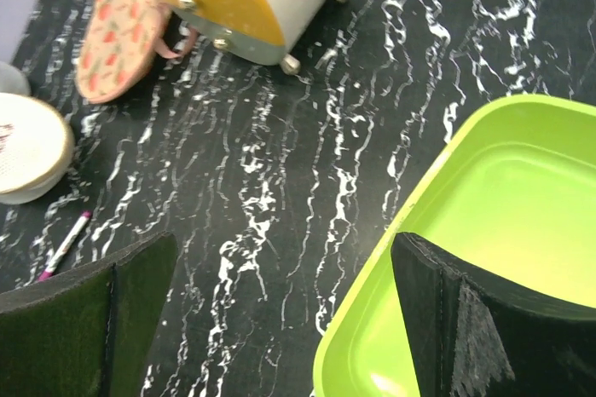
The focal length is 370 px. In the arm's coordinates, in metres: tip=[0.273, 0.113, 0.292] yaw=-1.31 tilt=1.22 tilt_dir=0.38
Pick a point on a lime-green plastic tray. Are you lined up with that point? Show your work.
Lime-green plastic tray: pixel (537, 197)
Going straight down, the gripper lands at: (362, 281)
Gap right in the image: about 0.173 m
Gap up in the image: about 0.082 m
Image right, in the arm's axes = (cos(yaw), sin(yaw)) = (cos(-1.31), sin(-1.31)) = (0.258, -0.966)
Image up, in the arm's axes = (-sin(yaw), cos(yaw)) = (0.966, 0.258)
Move = gap right * image right + gap up * image up = 0.173 * (0.258, -0.966) + 0.082 * (0.966, 0.258) = (0.124, -0.146) m
New position = tip + move = (0.273, 0.113) + (0.124, -0.146) = (0.397, -0.033) m
Distance to move = sqrt(0.124^2 + (-0.146)^2) = 0.192 m
Lined up (within 0.02 m)? 0.192 >= 0.02, so no
